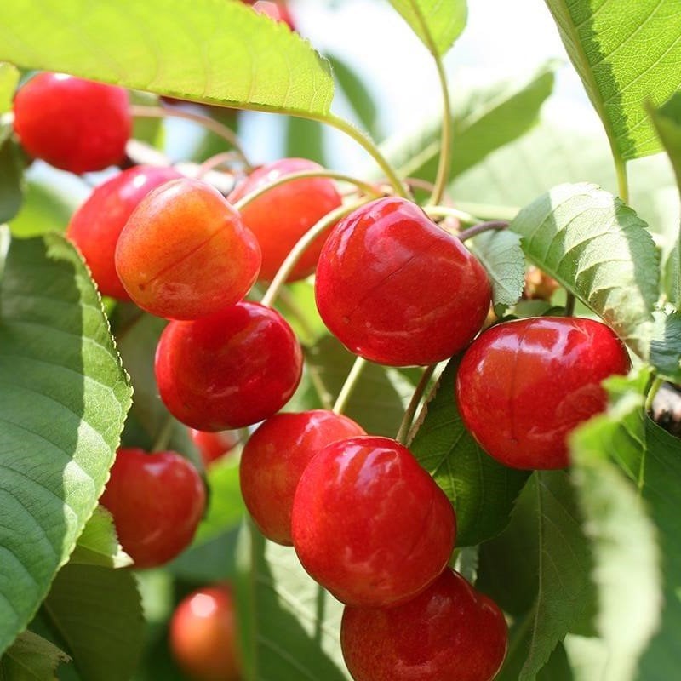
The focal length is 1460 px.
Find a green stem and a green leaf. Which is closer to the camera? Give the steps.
Green stem: pixel (302, 175), depth ≈ 23.4 cm
Green leaf: pixel (464, 466), depth ≈ 21.1 cm
Compare the depths: 21.1 < 23.4
Answer: green leaf
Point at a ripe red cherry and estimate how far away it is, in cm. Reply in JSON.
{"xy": [400, 286], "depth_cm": 19.8}
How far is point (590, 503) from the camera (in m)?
0.156
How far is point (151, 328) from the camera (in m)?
0.281
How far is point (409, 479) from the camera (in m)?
0.194
